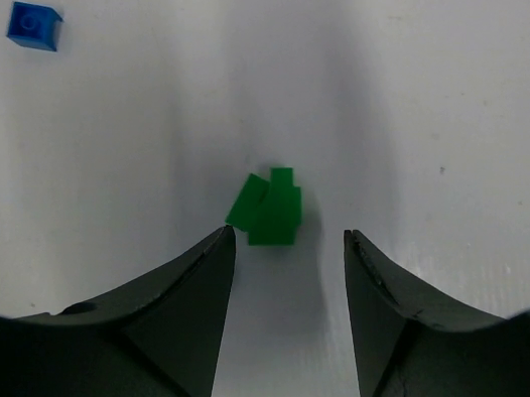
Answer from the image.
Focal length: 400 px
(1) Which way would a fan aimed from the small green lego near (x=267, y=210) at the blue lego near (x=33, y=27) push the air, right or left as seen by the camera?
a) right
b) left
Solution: b
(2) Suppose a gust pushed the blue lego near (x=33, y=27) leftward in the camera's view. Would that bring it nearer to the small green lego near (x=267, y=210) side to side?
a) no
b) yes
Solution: a
